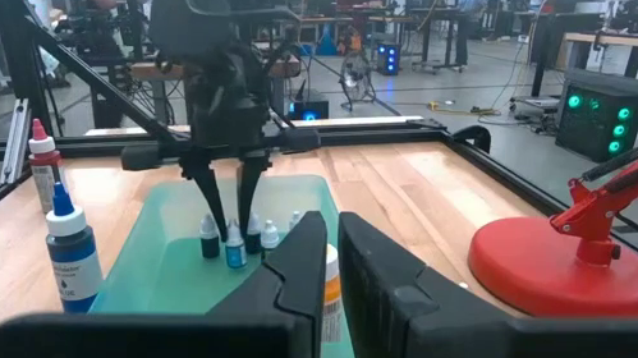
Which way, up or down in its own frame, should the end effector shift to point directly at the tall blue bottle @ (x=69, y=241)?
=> Down.
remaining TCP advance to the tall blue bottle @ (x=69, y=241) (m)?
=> About 0.150 metres.
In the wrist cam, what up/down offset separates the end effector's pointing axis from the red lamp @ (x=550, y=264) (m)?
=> Down by 0.151 metres.
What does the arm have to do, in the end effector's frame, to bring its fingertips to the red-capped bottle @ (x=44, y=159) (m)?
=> Left by 0.240 metres; down by 0.066 metres; forward by 0.266 metres.
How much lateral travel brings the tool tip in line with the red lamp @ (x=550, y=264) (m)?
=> Right by 0.223 metres.
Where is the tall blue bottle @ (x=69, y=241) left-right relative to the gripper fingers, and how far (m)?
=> Left by 0.161 metres.
